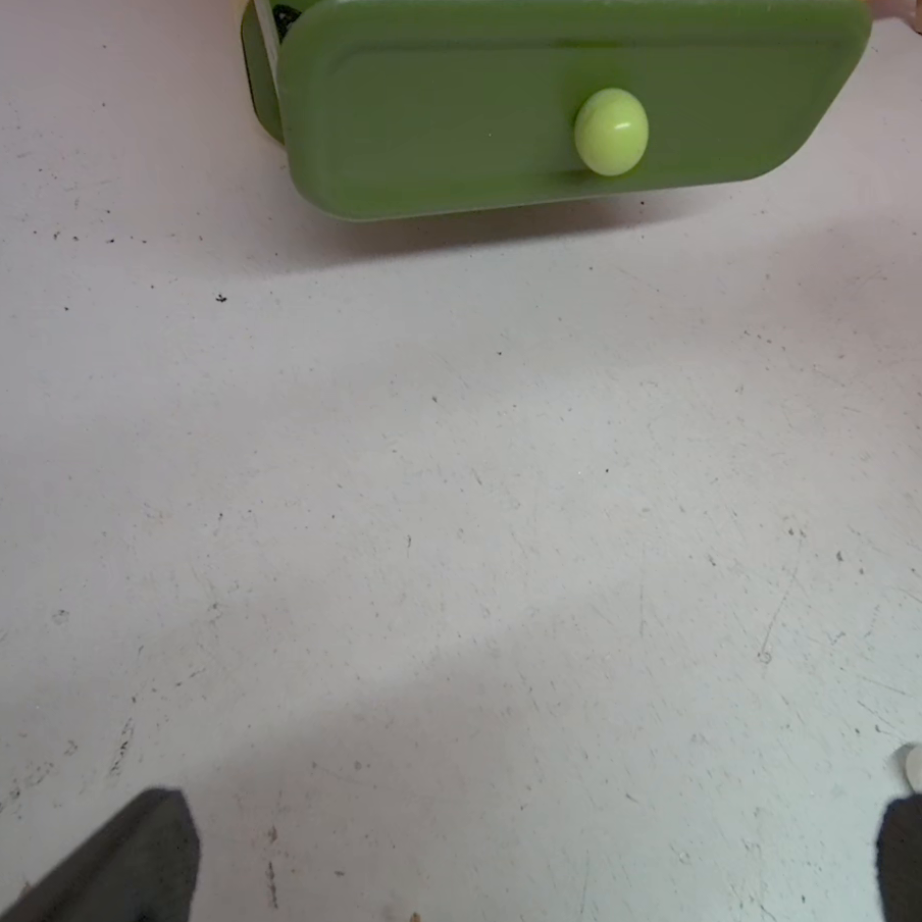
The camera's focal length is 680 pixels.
Which image half, left or right, should the arm drop a lid in so it is on the other side from the light-green knob? Answer: Left
Placing a thin print of this photo face up on a lightbox and looking down, which side would the light-green knob appear on: right or left? Answer: Right
